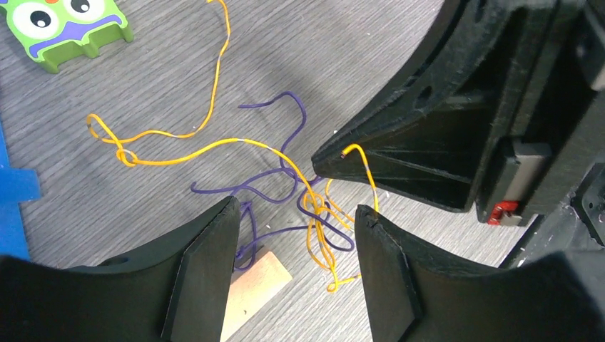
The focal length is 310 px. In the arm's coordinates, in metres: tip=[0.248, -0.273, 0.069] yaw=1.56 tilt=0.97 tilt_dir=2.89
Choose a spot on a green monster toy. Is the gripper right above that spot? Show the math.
Green monster toy: at (64, 28)
Where the gripper would land: (268, 204)
Gap right in the image ≈ -0.109 m
Gap up in the image ≈ 0.089 m
Image right, in the arm's axes = (cos(yaw), sin(yaw)) = (cos(1.56), sin(1.56)) = (0.011, 1.000)
Image up, in the arm's axes = (-sin(yaw), cos(yaw)) = (-1.000, 0.011)
Move = gap right · image right + gap up · image up = -0.109 · (0.011, 1.000) + 0.089 · (-1.000, 0.011) = (-0.090, -0.108) m
Goal = tip + move = (0.248, -0.273) + (-0.090, -0.108) = (0.158, -0.381) m
Length of the move = √((-0.090)² + (-0.108)²) = 0.141 m
Lined up (within 0.02 m)? 0.141 ≥ 0.02, so no
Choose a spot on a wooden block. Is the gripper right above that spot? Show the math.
Wooden block: at (249, 284)
Where the gripper would land: (268, 204)
Gap right in the image ≈ -0.014 m
Gap up in the image ≈ -0.047 m
Image right, in the arm's axes = (cos(yaw), sin(yaw)) = (cos(1.56), sin(1.56)) = (0.011, 1.000)
Image up, in the arm's axes = (-sin(yaw), cos(yaw)) = (-1.000, 0.011)
Move = gap right · image right + gap up · image up = -0.014 · (0.011, 1.000) + (-0.047) · (-1.000, 0.011) = (0.047, -0.015) m
Goal = tip + move = (0.248, -0.273) + (0.047, -0.015) = (0.295, -0.288) m
Length of the move = √(0.047² + (-0.015)²) = 0.049 m
Lined up (within 0.02 m)? 0.049 ≥ 0.02, so no
